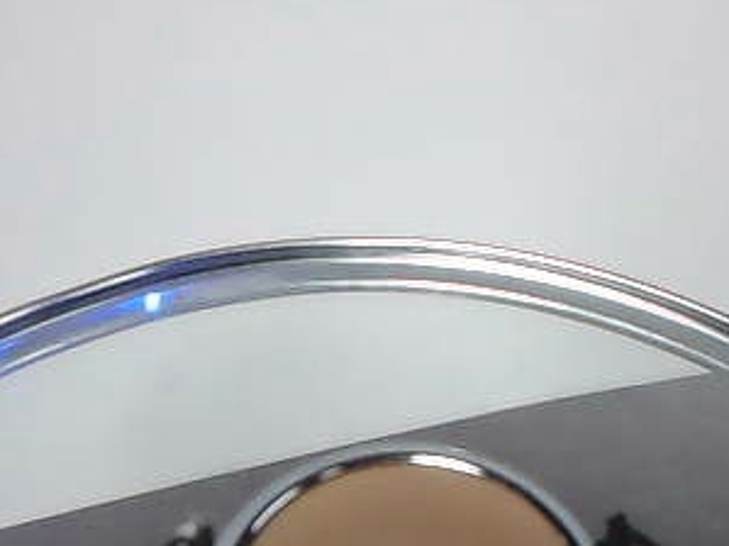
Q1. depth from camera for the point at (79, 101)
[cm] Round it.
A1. About 77 cm

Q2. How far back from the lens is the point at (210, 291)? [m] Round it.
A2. About 0.22 m

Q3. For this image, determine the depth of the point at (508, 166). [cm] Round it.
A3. About 83 cm

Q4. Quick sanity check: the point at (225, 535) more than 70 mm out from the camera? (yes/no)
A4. Yes

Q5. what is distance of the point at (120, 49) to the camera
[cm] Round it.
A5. About 76 cm

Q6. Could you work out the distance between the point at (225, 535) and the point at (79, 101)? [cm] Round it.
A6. About 70 cm

